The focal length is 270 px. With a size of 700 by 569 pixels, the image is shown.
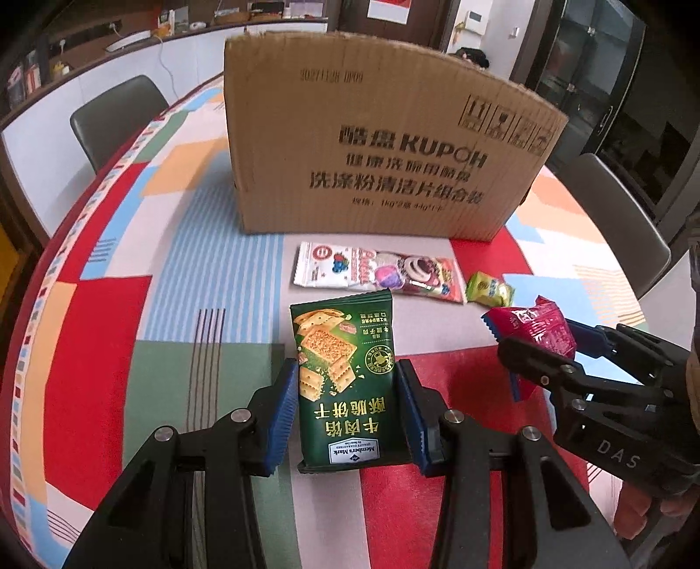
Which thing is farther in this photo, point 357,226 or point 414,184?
point 357,226

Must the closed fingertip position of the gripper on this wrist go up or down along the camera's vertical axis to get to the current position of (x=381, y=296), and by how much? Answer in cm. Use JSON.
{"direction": "up", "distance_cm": 3.6}

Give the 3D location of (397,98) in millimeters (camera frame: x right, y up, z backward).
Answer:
(27, 109, -116)

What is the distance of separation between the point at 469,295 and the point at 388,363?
0.114m

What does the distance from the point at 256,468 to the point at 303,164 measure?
158 millimetres

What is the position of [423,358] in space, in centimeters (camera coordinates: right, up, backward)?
(4.9, -3.8, -16.5)

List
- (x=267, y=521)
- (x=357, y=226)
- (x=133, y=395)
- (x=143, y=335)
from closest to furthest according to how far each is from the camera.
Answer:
(x=267, y=521)
(x=133, y=395)
(x=143, y=335)
(x=357, y=226)

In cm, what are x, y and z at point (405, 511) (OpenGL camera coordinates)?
(3.3, -11.8, -11.2)

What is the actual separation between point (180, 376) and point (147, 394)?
0.027 meters

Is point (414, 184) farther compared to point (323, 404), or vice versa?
point (414, 184)

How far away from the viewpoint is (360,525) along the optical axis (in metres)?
0.106

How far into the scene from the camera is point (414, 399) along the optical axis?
0.288 feet

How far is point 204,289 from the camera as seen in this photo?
0.171 metres

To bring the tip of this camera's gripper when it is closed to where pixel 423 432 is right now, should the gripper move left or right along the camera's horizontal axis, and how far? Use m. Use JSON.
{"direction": "right", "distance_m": 0.023}

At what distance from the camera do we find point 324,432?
103 millimetres

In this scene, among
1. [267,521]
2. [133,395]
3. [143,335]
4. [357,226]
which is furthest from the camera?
[357,226]

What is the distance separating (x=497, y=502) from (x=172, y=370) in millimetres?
222

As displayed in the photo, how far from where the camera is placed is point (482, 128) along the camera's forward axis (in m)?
0.130

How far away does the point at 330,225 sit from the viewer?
0.660 ft

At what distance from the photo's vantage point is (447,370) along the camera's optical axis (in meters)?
0.162

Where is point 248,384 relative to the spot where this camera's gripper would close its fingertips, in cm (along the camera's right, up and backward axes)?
(-5.6, -1.5, -1.2)

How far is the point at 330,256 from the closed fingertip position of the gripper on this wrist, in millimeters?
87

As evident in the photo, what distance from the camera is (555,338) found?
0.119 m

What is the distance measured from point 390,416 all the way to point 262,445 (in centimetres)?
5.7

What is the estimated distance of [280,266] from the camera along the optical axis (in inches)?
7.45

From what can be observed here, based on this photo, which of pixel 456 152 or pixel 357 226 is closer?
pixel 456 152

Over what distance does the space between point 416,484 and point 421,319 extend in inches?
4.24
